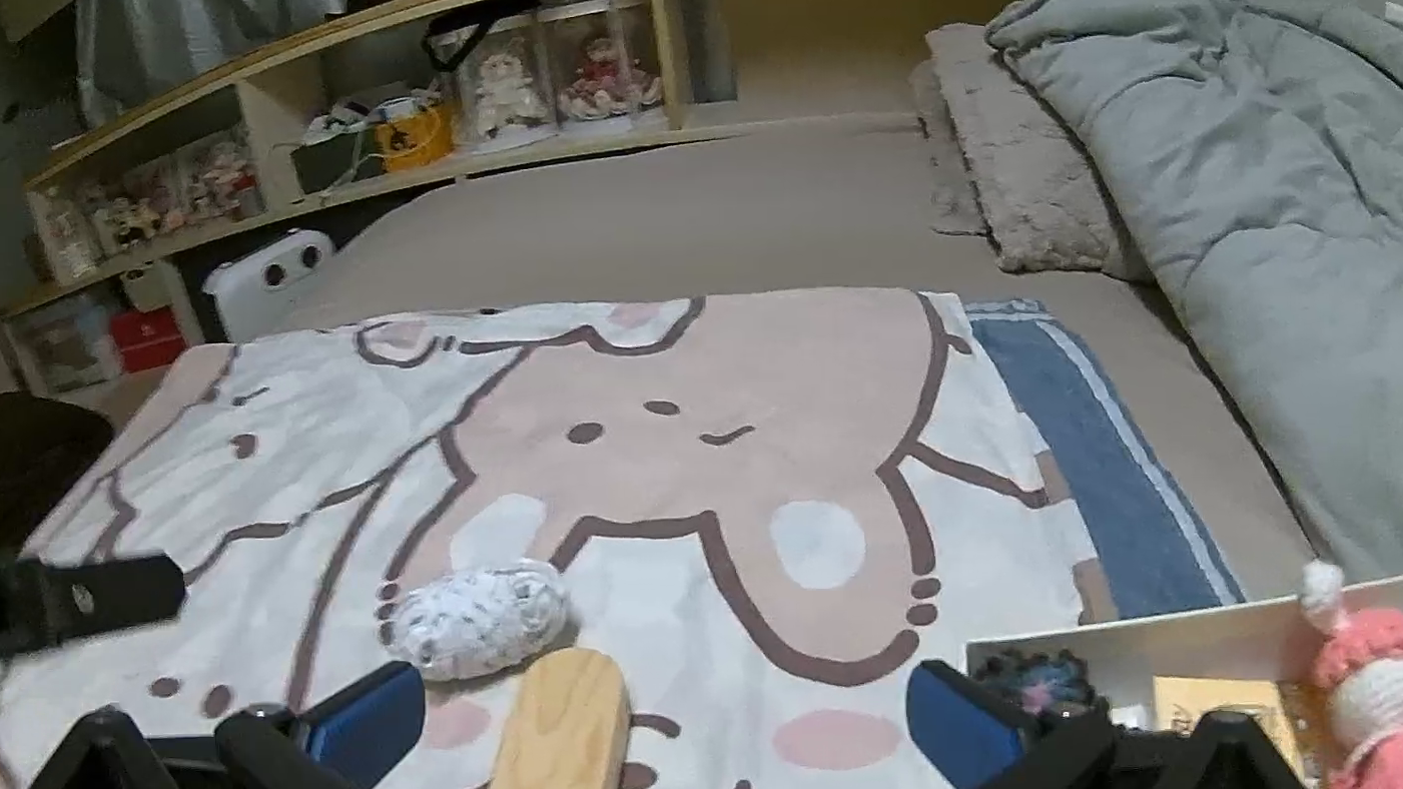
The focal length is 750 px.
the dark pompom observed depth (meters):
0.203
point-to-point distance the grey duvet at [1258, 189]–the wooden block at [562, 745] (meters):
0.594
width of the ball (meters):
0.048
further back: the white tray or the ball:
ball
